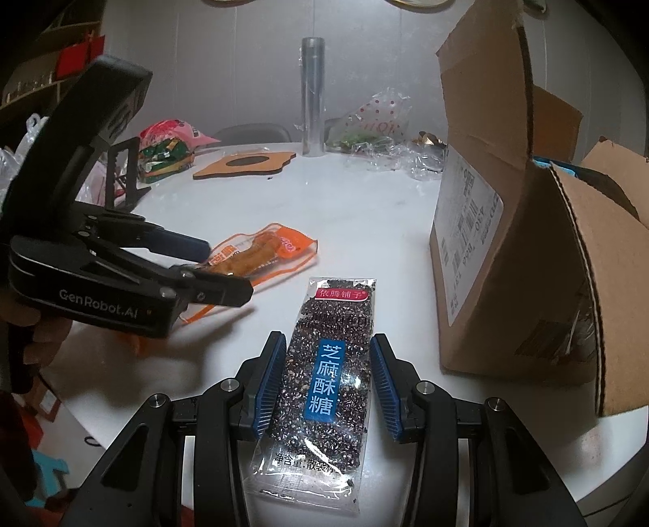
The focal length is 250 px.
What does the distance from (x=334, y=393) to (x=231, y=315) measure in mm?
87

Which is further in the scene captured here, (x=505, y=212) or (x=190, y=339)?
(x=190, y=339)

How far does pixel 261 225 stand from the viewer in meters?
0.25

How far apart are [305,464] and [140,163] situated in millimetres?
634

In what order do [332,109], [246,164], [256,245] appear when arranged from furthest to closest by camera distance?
[332,109] → [246,164] → [256,245]

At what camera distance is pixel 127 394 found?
0.10 metres

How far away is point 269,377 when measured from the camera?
0.09 metres

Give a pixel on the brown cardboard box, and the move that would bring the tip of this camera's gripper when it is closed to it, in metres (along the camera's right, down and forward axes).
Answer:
(507, 227), offset (0.062, -0.053, -0.063)

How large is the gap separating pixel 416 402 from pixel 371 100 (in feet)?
1.83

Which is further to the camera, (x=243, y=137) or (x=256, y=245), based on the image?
(x=243, y=137)

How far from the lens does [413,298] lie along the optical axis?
0.17 m

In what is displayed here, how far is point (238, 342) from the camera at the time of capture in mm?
135

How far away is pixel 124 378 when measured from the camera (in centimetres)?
10.5

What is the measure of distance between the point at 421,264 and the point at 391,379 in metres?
0.14

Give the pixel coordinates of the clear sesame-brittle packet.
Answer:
[325, 381]

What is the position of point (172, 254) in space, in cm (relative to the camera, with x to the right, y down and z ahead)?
(-12.0, -1.7, 17.3)

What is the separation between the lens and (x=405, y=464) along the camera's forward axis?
0.266ft

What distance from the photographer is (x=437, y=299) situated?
15.5 cm

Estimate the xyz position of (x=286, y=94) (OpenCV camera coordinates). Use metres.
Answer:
(-0.167, -0.852, 0.934)
